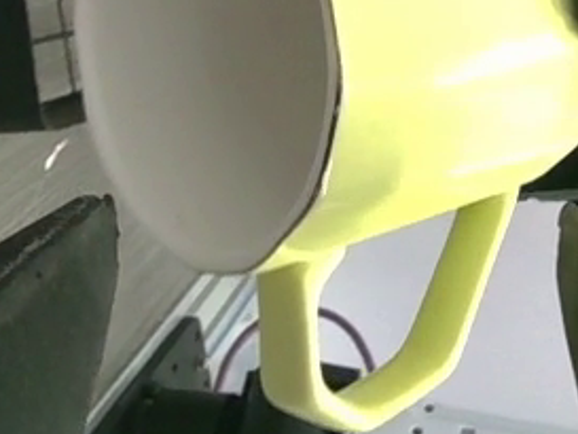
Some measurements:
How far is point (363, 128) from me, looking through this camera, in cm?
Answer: 14 cm
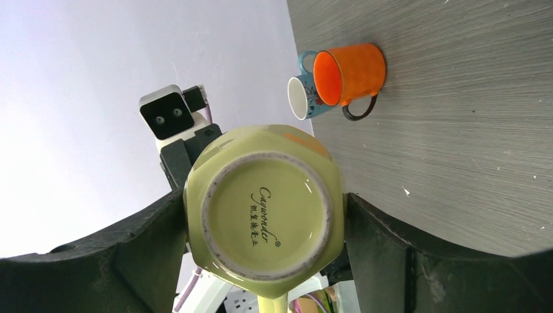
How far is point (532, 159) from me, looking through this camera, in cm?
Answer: 28 cm
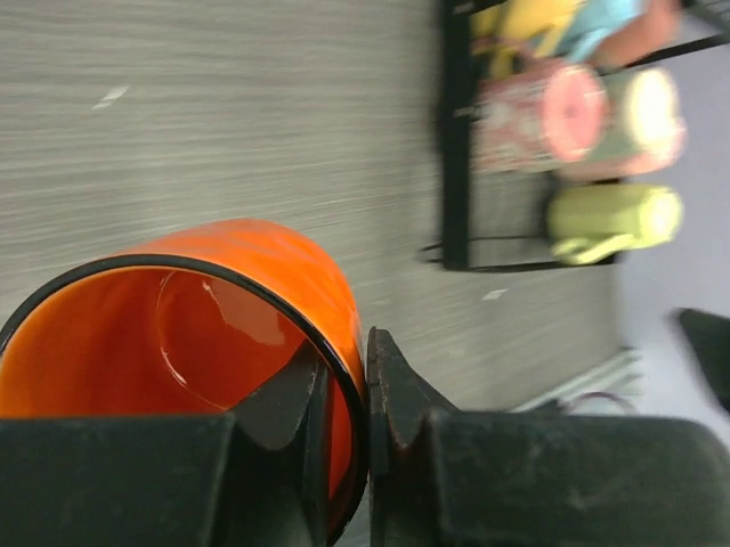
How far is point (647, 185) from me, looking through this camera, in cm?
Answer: 54 cm
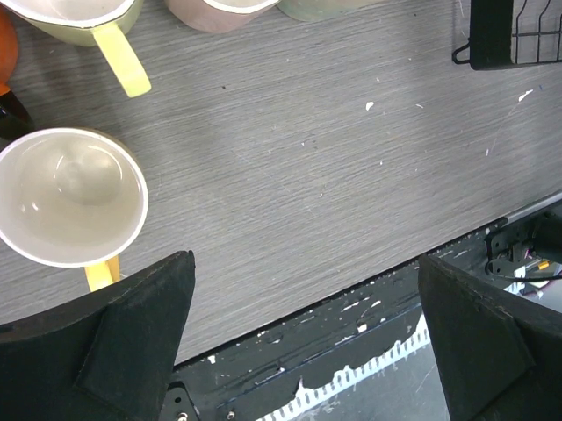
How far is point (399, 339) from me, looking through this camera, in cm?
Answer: 47 cm
